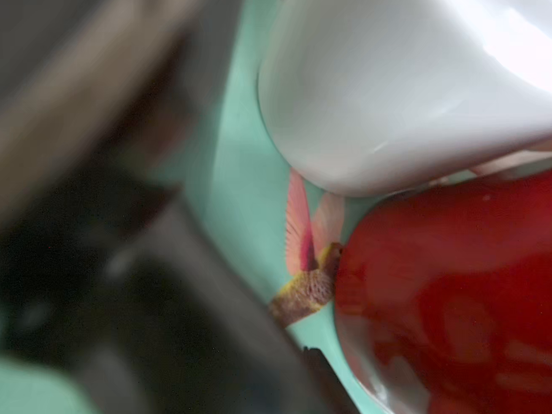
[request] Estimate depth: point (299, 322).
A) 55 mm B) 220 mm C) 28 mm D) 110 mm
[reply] D)
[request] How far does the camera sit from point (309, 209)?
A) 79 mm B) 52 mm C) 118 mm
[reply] C)
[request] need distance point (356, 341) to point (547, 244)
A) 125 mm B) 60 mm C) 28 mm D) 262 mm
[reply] B)
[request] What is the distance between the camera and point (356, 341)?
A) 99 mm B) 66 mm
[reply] A)
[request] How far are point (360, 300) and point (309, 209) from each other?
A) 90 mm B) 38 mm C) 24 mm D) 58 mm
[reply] B)
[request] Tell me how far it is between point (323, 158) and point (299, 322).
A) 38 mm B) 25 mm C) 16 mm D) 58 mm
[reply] D)
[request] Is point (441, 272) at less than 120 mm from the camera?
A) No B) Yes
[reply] B)
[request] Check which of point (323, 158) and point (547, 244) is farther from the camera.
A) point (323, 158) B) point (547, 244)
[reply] A)
